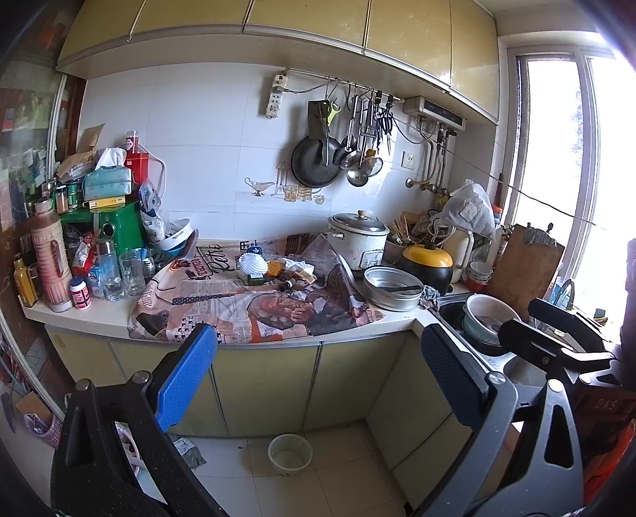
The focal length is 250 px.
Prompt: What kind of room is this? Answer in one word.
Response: Kitchen

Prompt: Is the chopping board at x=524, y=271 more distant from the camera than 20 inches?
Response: yep

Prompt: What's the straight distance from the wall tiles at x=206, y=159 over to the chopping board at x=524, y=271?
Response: 57.6 inches

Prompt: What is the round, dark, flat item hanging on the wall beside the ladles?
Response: It is a frying pan.

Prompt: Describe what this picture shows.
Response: A robot's black gripper arms with a blue pad reach toward a cluttered counter holding pots, bottles and printed paper or cloth, with utensils hanging on a white tiled wall and a bright window to the right.

